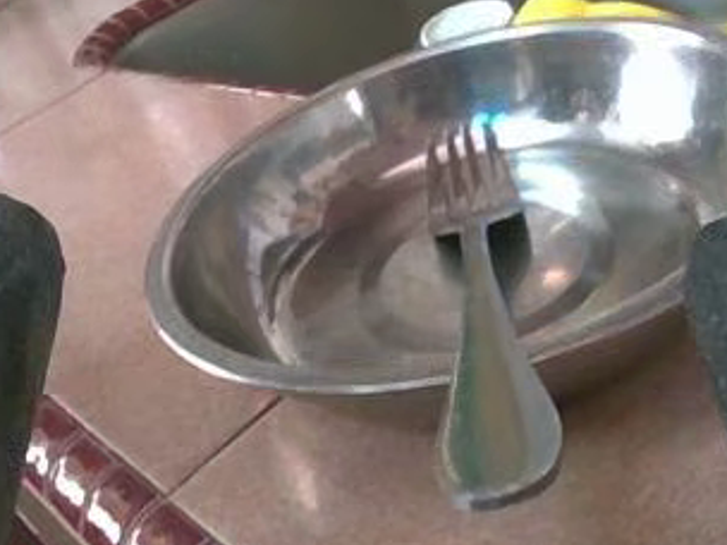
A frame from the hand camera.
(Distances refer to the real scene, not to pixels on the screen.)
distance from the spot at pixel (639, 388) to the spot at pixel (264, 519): 7 cm
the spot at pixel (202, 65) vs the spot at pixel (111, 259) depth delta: 30 cm
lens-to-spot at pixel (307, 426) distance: 20 cm
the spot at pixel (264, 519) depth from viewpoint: 18 cm
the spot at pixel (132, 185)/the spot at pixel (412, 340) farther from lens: The spot at pixel (132, 185)
